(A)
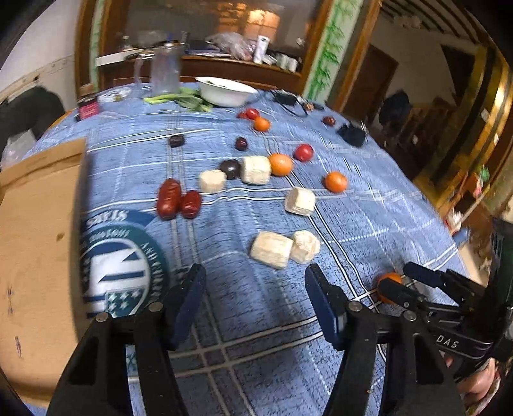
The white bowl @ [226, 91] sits 14.1 inches from the camera.
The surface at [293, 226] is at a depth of 8.3 inches.
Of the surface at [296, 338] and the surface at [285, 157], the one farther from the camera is the surface at [285, 157].
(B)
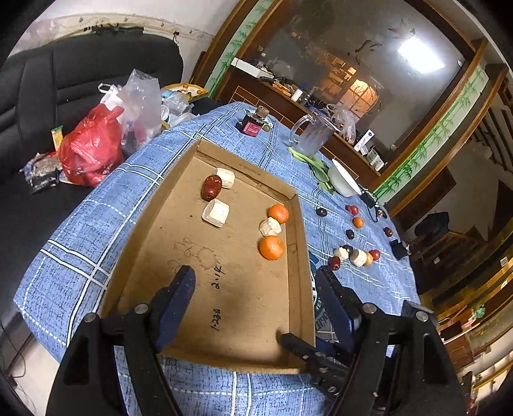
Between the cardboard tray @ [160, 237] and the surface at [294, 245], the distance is 7.6 inches.
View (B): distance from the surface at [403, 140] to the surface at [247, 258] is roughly 53.4 inches
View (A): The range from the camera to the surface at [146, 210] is 7.1 inches.
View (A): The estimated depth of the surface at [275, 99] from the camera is 21.6 inches.
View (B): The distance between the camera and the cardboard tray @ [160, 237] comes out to 7.9 inches.
